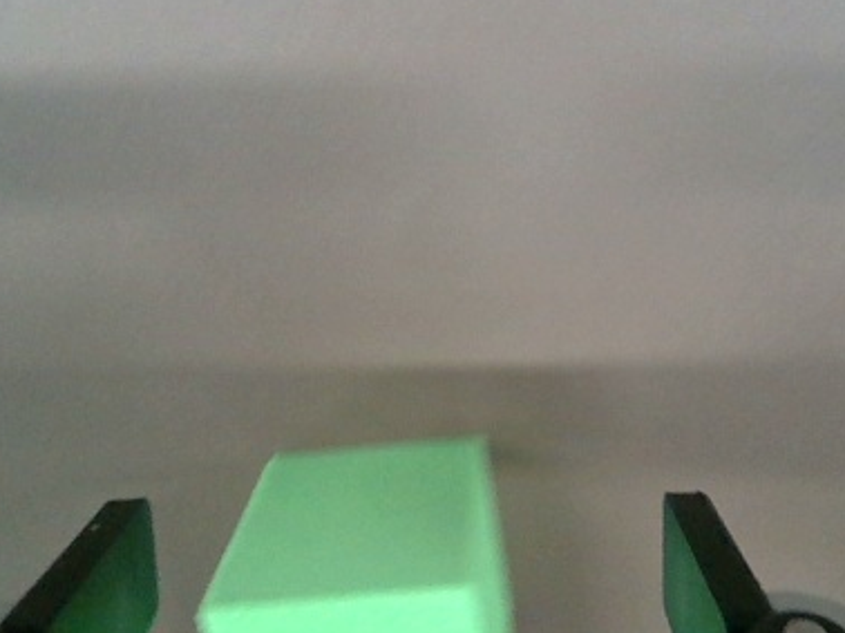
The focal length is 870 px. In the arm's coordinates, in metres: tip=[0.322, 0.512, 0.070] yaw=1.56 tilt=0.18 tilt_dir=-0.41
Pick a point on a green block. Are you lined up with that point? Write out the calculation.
Green block: at (358, 596)
Going straight down, the gripper lands at: (446, 337)
Gap right in the picture ≈ -0.013 m
Gap up in the picture ≈ -0.024 m
Picture right, in the arm's axes = (cos(yaw), sin(yaw)) = (cos(1.56), sin(1.56)) = (0.011, 1.000)
Picture up, in the arm's axes = (-sin(yaw), cos(yaw)) = (-1.000, 0.011)
Move = gap right × picture right + gap up × picture up = -0.013 × (0.011, 1.000) + (-0.024) × (-1.000, 0.011) = (0.024, -0.013) m
Goal = tip + move = (0.322, 0.512) + (0.024, -0.013) = (0.346, 0.499) m
Length of the move = √(0.024² + (-0.013)²) = 0.027 m
Lined up (within 0.02 m)? 0.027 ≥ 0.02, so no
